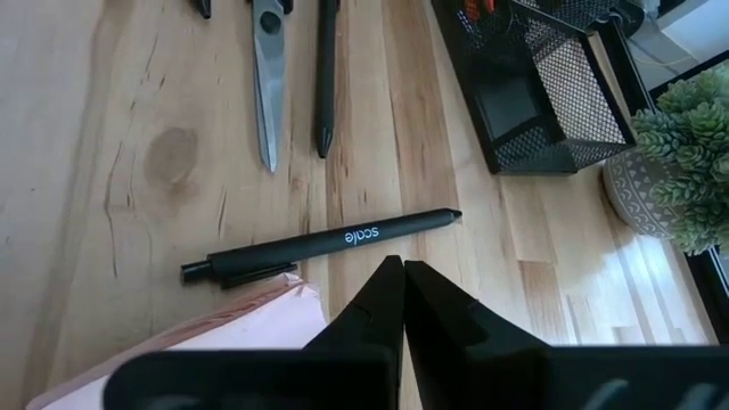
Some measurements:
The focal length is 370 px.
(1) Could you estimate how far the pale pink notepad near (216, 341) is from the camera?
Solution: ~0.102m
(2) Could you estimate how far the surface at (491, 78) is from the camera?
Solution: ~0.290m
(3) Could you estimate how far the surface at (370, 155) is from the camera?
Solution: ~0.198m
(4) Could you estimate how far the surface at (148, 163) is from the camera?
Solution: ~0.137m
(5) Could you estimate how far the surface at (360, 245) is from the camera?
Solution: ~0.174m
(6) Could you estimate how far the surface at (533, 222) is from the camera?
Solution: ~0.258m
